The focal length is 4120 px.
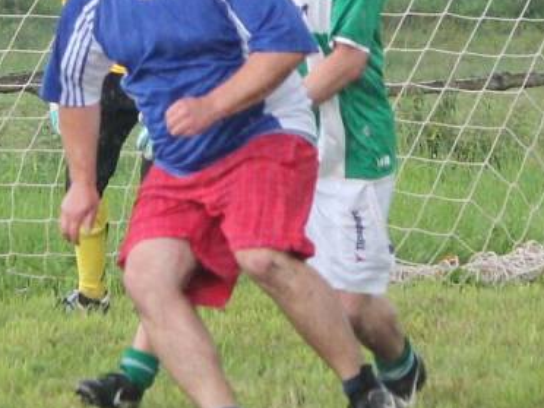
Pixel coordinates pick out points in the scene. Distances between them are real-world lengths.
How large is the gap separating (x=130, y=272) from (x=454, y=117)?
13.6 metres

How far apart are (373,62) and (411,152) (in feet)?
32.1

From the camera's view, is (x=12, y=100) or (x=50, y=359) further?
(x=12, y=100)

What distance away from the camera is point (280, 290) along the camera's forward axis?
11.5 metres

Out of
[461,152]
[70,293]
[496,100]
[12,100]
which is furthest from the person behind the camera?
[12,100]

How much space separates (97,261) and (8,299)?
27.3 inches

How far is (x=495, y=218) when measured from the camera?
2013 cm

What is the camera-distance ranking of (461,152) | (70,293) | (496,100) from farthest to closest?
(496,100) → (461,152) → (70,293)

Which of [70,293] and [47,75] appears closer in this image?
[47,75]

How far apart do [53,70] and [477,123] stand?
15149 millimetres

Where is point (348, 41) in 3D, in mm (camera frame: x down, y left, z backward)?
(-480, -227, -12185)

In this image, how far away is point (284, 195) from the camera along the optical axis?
11479 millimetres

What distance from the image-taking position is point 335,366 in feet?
38.5

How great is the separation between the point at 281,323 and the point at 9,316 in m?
1.10

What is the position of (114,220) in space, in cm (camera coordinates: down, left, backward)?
(8, 79, -2061)

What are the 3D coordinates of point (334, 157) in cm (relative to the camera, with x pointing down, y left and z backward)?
(-14, -19, -1254)

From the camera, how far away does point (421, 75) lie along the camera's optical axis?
39.8 m

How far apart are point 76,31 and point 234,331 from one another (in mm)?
3965

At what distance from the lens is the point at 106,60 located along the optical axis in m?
11.9

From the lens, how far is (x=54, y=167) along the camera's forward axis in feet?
78.8

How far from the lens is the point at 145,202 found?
11894 mm

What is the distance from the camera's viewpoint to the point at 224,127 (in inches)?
457
